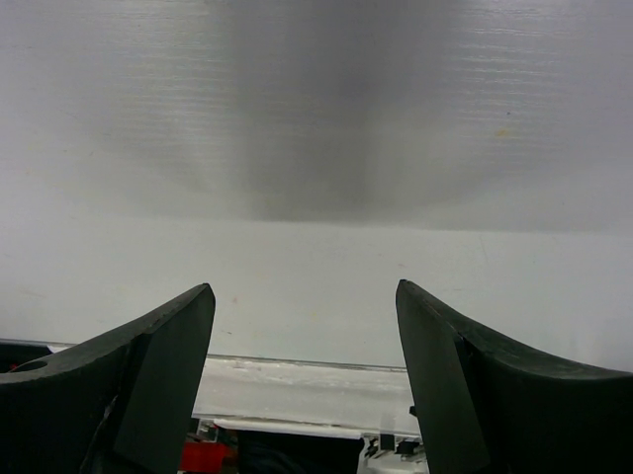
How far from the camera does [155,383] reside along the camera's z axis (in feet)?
0.32

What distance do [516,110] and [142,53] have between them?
0.11 meters

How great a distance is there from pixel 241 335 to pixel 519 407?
0.934ft

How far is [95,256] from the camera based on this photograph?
0.732ft

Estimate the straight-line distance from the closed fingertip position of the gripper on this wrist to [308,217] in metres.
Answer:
0.04

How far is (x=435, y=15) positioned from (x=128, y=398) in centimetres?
11.5

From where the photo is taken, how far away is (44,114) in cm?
13.4

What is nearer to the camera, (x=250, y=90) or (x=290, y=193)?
(x=250, y=90)

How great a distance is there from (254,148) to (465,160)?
2.97 inches

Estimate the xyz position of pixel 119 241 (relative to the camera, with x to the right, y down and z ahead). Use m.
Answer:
(-0.106, 0.001, 0.207)

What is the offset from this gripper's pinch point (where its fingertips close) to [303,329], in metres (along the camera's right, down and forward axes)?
(-0.007, 0.049, 0.151)

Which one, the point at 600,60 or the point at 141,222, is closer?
the point at 600,60

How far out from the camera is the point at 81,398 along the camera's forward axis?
0.218 ft

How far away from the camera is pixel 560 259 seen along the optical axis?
7.42 inches

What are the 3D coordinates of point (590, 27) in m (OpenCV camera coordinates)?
(0.068, -0.053, 0.097)

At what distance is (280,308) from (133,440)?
18.5 centimetres

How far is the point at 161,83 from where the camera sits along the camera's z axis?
121 millimetres

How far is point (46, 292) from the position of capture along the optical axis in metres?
0.28

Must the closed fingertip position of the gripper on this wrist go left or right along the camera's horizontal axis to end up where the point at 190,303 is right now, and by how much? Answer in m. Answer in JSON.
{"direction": "left", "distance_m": 0.035}

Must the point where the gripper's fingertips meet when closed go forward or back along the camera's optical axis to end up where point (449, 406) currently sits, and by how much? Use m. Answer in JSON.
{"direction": "back", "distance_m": 0.058}

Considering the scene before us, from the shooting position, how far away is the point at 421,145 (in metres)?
0.13

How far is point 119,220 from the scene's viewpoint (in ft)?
0.62

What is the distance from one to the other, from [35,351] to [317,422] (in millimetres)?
496

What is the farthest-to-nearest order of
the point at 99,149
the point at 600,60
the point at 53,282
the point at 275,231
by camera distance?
the point at 53,282, the point at 275,231, the point at 99,149, the point at 600,60

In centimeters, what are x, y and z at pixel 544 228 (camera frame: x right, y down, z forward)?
(9.8, -0.5, 16.9)

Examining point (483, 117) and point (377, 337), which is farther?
point (377, 337)

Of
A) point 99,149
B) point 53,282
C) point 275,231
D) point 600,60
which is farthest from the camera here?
point 53,282
